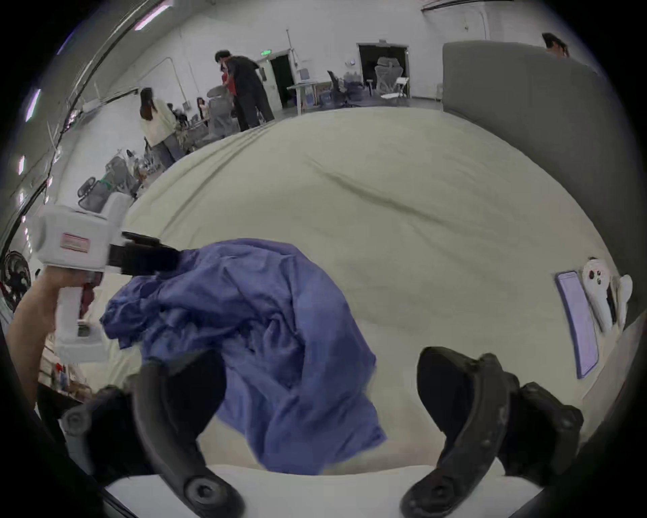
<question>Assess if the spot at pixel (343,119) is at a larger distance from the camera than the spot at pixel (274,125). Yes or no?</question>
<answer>No.</answer>
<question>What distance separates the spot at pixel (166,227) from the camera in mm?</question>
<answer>Around 363 millimetres.</answer>
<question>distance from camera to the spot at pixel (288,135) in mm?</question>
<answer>Around 599 millimetres.</answer>
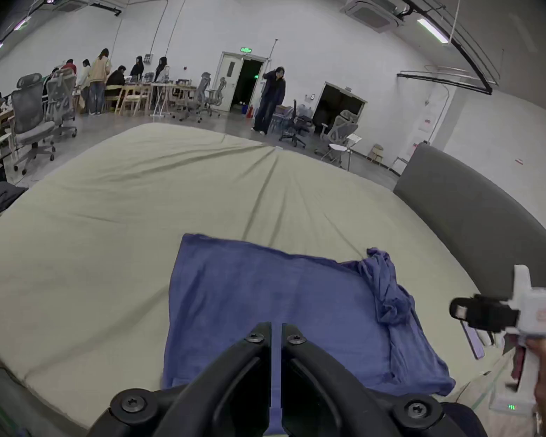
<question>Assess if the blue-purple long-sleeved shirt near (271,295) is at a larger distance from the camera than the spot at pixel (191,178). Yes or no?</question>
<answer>No.</answer>
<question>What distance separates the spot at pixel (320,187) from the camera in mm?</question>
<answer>Around 889 millimetres.</answer>
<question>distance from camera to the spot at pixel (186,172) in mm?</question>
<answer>Around 635 millimetres.</answer>
